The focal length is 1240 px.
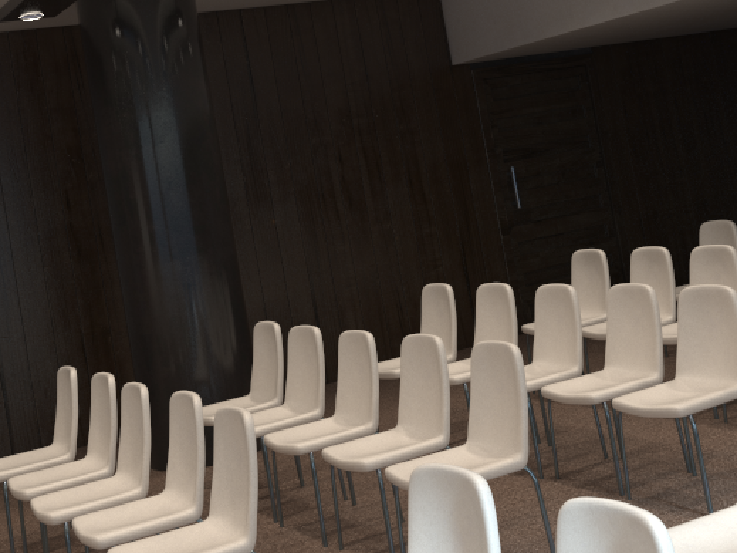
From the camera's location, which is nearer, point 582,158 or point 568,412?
point 568,412

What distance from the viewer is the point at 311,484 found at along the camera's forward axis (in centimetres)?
721

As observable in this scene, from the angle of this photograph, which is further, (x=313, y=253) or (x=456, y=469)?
(x=313, y=253)

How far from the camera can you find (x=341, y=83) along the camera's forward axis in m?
10.5

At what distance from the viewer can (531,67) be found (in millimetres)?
11389

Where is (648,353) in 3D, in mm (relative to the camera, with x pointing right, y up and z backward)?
(1379, -367, -6310)

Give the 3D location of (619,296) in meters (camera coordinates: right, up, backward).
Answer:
(1.28, -0.09, -6.47)

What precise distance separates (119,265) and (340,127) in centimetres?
294

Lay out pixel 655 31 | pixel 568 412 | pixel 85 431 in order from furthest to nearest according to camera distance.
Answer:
pixel 655 31, pixel 85 431, pixel 568 412

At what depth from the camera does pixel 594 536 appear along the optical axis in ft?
9.44

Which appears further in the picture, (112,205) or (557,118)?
(557,118)

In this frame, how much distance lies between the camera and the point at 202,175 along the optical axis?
8043 millimetres

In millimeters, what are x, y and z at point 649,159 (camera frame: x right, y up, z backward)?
(2707, 1126, -12039)

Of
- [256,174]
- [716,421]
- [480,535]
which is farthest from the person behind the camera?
[256,174]

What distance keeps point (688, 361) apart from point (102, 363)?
4.97 m

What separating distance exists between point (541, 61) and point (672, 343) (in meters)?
4.82

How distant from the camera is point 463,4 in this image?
10.7 metres

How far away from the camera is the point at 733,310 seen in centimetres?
573

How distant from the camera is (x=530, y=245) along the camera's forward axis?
37.5 feet

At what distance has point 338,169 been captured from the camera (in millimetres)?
10459

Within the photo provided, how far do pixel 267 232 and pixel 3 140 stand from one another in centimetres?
225

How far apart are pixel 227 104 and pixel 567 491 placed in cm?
492

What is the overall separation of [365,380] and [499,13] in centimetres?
486
